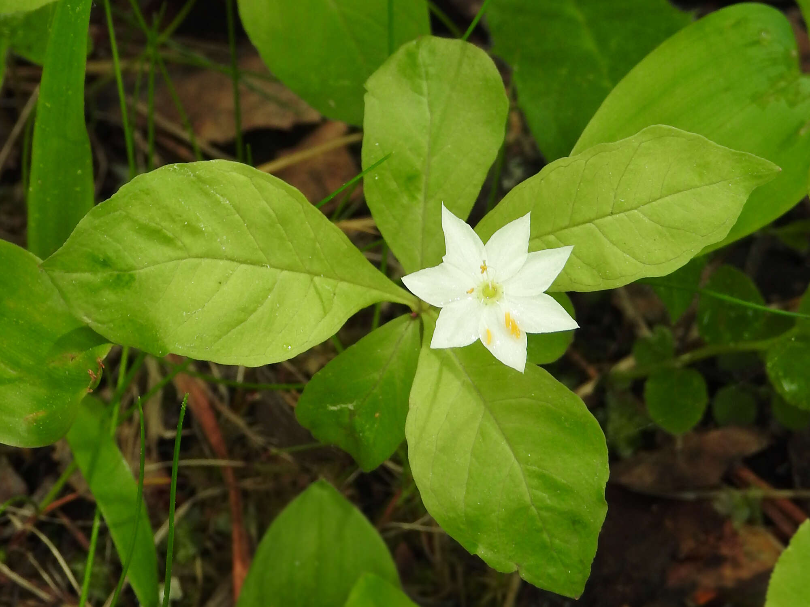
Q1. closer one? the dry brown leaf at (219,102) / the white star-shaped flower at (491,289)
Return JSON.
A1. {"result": "white star-shaped flower"}

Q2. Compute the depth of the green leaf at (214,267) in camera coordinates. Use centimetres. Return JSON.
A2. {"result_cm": 8.0}

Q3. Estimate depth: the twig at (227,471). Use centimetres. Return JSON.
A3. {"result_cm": 11.6}

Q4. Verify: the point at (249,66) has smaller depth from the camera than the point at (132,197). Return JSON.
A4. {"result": false}

